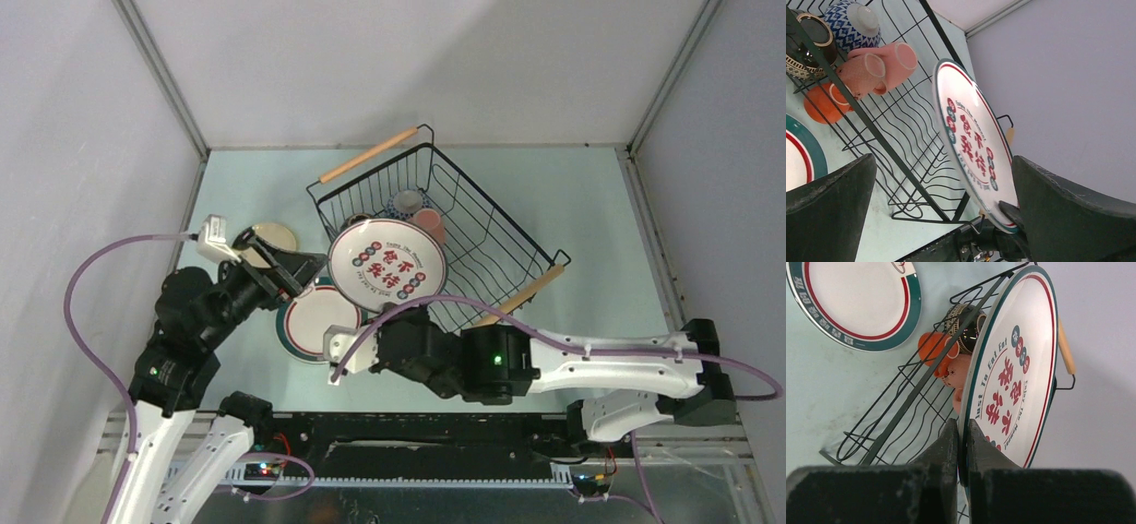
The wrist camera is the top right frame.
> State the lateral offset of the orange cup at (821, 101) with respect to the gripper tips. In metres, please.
left: 0.185
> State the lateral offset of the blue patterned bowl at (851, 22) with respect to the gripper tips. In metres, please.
left: 0.170
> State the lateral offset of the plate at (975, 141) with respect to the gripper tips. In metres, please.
right: 0.038
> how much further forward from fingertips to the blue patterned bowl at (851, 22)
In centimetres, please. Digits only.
35.1
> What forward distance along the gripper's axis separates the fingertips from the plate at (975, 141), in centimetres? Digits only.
8.9
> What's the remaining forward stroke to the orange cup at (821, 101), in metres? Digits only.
0.179
